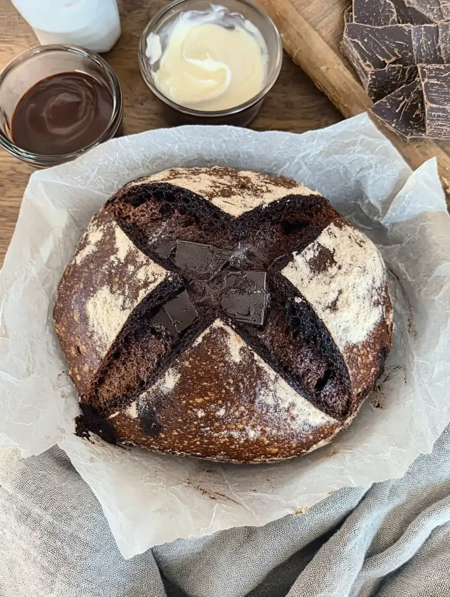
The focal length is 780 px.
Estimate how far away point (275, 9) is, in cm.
51.6
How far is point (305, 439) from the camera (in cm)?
43.7
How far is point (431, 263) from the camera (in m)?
0.469
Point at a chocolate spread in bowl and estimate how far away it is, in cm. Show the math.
Location: (62, 115)
Edge pixels: (12, 135), (110, 93)
Size in the image = √((110 - 12)² + (135 - 93)²) = 107 px
True size ≈ 6.7 cm
Depth = focal length × true size / size in the image = 780 × 6.7 / 107 = 48.8 cm
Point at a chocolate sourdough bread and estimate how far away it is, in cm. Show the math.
Location: (223, 318)
Edge pixels: (54, 313), (391, 323)
Size in the image = √((391 - 54)² + (323 - 313)²) = 337 px
True size ≈ 18.7 cm
Depth = focal length × true size / size in the image = 780 × 18.7 / 337 = 43.3 cm
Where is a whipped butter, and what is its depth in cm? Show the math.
Location: (209, 59)
Edge pixels: (147, 56), (267, 62)
Size in the image = √((267 - 147)² + (62 - 56)²) = 120 px
True size ≈ 7.8 cm
Depth = focal length × true size / size in the image = 780 × 7.8 / 120 = 50.7 cm
